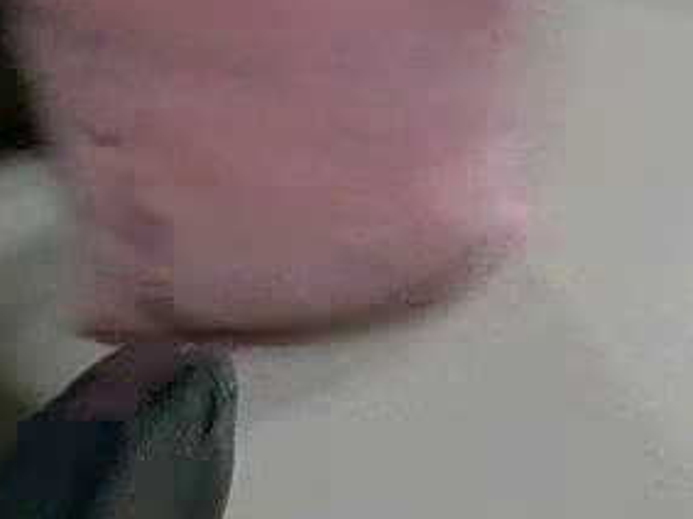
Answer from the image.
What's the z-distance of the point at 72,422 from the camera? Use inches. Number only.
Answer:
3.1
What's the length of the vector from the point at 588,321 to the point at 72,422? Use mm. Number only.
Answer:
542
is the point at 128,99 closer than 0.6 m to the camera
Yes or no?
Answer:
Yes.
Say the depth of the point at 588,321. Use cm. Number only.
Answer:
59.2
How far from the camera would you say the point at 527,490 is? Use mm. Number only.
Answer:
540
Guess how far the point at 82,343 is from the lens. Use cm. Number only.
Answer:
59.4
